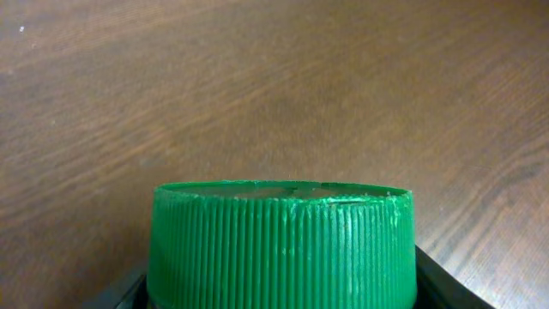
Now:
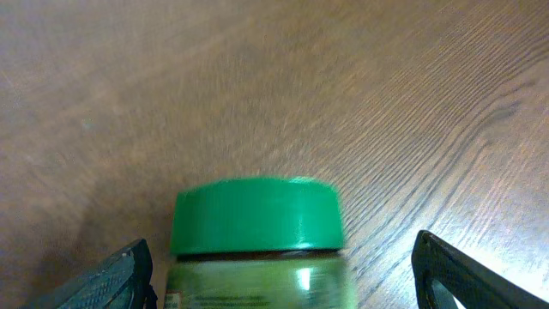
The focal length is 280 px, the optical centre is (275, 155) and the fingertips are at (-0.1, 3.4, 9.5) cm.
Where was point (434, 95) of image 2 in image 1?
[456, 152]
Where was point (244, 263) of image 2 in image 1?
out of view
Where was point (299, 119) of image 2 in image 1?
[329, 169]
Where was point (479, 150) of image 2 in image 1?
[500, 208]
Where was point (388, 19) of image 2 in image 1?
[412, 78]
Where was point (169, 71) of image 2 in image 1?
[215, 119]
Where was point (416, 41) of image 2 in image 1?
[438, 100]
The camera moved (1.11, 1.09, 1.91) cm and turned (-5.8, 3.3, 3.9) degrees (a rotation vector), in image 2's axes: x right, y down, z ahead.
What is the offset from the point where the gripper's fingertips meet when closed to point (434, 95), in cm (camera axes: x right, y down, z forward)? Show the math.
Same point in image 1: (456, 152)
Lens distortion: small
Without the rotation = (456, 152) rotated by (5.8, -3.3, -3.9) degrees = (434, 113)
Disparity in y = 113 - 95 = 18 px
Pixels from centre = 113 - 155 = -42 px
Depth = (focal length * move down - pixels from centre * move ahead) / disparity = (280 * 1.09 - (-42) * 1.91) / 18 = (305.2 - (-80.22)) / 18 = 385.42 / 18 = 21.4 cm
Right of the camera = (x - centre x) * depth / focal length = (434 - 275) * 21.4 / 280 = 12.2 cm
Down from the camera = (y - centre y) * depth / focal length = (95 - 155) * 21.4 / 280 = -4.6 cm
Offset = (right, down, depth) - fingertips = (12.2, -4.6, 21.4) - (-0.1, 3.4, 9.5) = (12.3, -8.0, 11.9) cm
Between the fingers? no
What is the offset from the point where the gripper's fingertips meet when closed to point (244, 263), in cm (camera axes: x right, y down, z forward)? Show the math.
Same point in image 1: out of view, so can't triangulate
Depth by eye ≈ 7.6 cm
Right of the camera = (x - centre x) * depth / focal length = (244 - 275) * 7.6 / 280 = -0.8 cm
Down from the camera = (y - centre y) * depth / focal length = (263 - 155) * 7.6 / 280 = 2.9 cm
Offset = (right, down, depth) - fingertips = (-0.8, 2.9, 7.6) - (-0.1, 3.4, 9.5) = (-0.7, -0.5, -1.9) cm
Between the fingers? maybe
